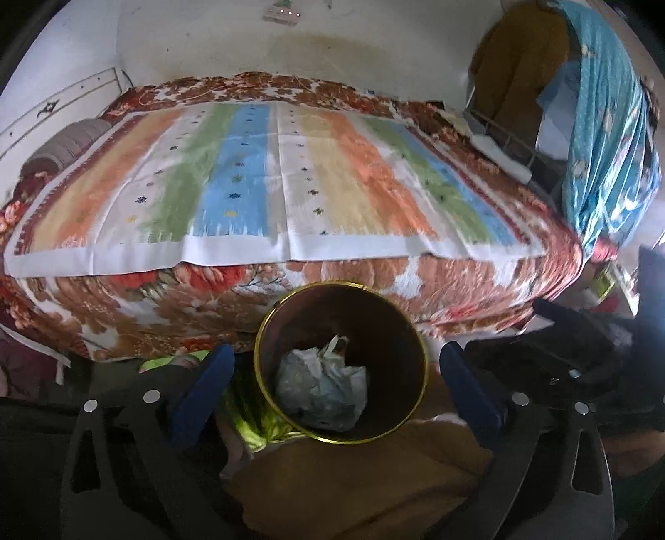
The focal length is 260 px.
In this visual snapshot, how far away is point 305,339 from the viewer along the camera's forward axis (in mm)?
480

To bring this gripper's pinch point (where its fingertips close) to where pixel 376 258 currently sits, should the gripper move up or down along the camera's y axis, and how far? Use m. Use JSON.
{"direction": "up", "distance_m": 0.060}

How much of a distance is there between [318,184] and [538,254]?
601 millimetres

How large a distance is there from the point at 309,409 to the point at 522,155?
4.573 feet

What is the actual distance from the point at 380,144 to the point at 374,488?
33.80 inches

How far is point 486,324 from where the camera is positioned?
2.557 feet

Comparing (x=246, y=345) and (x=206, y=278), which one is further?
(x=246, y=345)

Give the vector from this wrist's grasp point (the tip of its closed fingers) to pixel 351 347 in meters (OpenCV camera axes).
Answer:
(0.031, 0.116, 0.383)

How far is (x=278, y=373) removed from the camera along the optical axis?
409mm

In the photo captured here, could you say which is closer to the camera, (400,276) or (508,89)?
(400,276)

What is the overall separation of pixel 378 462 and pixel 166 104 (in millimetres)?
1385

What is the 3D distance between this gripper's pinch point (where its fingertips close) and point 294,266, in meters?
0.244

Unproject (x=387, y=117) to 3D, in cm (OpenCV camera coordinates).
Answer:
(24.7, -75.3, 104.0)

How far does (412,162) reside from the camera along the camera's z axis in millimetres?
705

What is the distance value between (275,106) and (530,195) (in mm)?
1062

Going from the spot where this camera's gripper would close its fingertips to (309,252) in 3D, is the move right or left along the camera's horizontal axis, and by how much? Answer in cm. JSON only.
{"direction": "left", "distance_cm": 3.9}

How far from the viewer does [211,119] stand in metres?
0.654

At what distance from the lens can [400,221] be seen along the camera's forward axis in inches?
17.67

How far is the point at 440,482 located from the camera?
24.8cm

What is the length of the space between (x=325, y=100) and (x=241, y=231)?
39.48 inches

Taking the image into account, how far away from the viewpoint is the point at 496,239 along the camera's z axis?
52.0 cm

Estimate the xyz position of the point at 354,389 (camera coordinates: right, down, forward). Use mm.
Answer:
(33, 205, 423)

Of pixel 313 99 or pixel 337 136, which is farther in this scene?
pixel 313 99

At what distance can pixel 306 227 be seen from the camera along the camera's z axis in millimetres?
386

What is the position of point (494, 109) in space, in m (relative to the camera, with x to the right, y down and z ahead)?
(0.902, -0.948, 1.019)

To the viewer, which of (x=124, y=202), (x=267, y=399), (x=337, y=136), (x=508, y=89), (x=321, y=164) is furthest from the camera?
(x=508, y=89)

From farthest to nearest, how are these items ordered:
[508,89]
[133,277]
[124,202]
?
[508,89], [124,202], [133,277]
